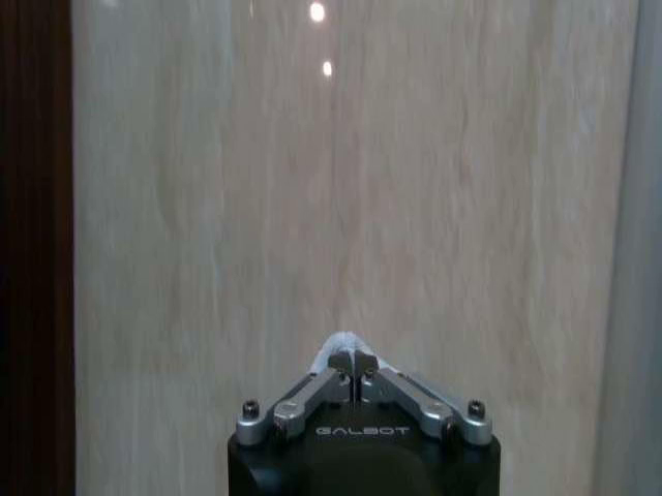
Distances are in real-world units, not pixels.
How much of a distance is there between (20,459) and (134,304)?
14.7 cm

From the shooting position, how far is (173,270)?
1.019 ft

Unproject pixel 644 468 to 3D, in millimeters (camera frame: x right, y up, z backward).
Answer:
(263, -136, -282)

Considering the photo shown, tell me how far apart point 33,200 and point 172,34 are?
16.5 cm

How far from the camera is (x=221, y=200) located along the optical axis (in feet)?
1.006

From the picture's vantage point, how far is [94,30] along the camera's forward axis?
0.299m

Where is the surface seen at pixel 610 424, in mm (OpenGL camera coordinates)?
(253, -116, -304)

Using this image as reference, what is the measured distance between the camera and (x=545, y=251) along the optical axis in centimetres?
30.7

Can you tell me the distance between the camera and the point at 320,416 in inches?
5.57

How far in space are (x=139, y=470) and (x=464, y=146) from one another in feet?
1.267

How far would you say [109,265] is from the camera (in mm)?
311

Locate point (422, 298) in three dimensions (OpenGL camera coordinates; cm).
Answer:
(8.2, -3.0, -31.0)

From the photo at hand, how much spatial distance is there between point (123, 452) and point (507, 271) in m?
0.388

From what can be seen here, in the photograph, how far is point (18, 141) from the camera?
28.9cm

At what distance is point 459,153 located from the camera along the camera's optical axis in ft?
0.993

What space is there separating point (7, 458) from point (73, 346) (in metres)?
0.094

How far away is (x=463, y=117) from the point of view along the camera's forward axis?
0.987 ft

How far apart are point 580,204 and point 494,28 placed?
0.471ft
